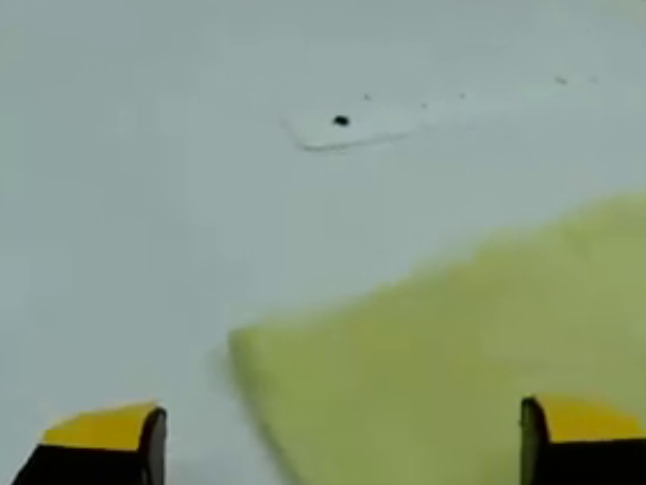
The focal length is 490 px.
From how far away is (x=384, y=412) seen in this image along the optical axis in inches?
6.47

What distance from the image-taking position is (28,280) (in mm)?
188

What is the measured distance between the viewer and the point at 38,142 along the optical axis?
0.252 metres

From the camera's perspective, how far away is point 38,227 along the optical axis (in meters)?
0.209

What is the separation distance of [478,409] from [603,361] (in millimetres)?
65

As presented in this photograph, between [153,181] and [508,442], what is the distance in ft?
0.662

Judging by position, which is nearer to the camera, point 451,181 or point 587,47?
point 451,181

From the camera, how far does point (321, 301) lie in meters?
0.200

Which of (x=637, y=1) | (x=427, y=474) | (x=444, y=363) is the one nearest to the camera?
(x=427, y=474)

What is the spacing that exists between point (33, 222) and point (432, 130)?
9.28 inches

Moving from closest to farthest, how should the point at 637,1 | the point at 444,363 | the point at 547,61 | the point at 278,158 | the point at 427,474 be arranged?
1. the point at 427,474
2. the point at 444,363
3. the point at 278,158
4. the point at 547,61
5. the point at 637,1

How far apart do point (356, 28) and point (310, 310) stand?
0.295 metres

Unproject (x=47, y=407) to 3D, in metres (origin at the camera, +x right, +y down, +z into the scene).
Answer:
(-0.100, 0.063, 0.152)

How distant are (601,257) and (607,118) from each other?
0.179 metres

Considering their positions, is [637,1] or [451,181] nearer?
[451,181]

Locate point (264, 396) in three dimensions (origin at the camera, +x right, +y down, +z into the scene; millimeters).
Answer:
(-21, 54, 165)

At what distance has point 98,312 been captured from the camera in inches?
7.22

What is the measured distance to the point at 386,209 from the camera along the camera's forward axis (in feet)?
0.794

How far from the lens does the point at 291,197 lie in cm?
24.1

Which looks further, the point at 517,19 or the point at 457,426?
the point at 517,19

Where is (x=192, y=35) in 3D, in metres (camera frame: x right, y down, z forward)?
(-0.108, -0.165, 0.363)

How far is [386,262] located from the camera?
0.714 feet

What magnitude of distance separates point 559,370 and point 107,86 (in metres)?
0.313
